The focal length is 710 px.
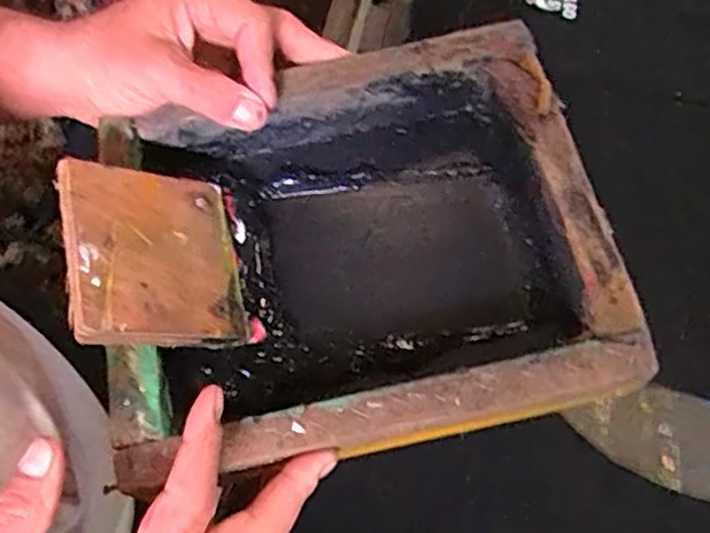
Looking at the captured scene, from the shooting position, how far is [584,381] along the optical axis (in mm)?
347

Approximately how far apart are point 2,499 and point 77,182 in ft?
0.527

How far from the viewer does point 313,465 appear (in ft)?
1.118

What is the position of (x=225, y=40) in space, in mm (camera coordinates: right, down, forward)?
(-75, -130, 408)

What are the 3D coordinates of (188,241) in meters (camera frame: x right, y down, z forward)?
(-0.092, -0.014, 0.392)

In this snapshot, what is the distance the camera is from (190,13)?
398 mm

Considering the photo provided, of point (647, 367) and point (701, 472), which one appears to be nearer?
point (647, 367)

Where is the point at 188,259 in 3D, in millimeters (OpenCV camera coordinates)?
(-91, -4, 388)

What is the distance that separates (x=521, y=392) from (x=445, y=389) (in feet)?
0.122

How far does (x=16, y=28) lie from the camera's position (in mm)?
390

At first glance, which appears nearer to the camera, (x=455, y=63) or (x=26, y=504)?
(x=26, y=504)

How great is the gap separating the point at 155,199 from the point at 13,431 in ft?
0.457

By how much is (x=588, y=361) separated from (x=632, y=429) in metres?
0.204

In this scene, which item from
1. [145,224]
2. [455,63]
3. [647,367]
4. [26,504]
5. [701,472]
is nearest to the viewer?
[26,504]

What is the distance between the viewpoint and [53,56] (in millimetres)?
389

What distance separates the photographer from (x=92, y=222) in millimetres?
361

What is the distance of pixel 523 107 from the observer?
0.413 meters

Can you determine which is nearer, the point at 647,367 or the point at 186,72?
the point at 647,367

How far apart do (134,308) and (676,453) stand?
394 mm

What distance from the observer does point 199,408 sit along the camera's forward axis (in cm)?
30.7

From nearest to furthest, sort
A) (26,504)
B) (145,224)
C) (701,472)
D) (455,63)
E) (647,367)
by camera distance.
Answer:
(26,504), (647,367), (145,224), (455,63), (701,472)

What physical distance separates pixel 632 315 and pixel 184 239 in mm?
239

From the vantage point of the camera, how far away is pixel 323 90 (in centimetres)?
42.9
